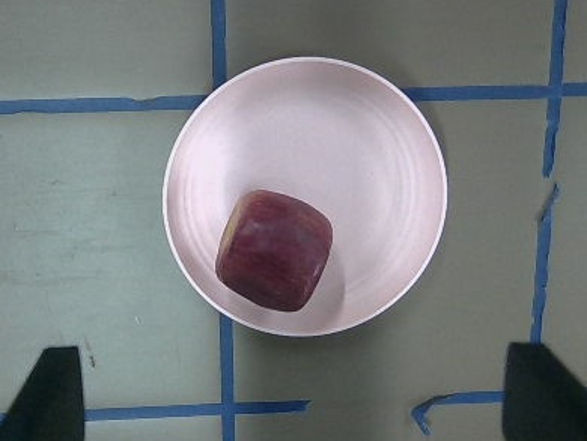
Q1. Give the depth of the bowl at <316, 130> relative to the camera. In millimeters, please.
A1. 500 millimeters.

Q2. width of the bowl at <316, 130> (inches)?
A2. 7.7 inches.

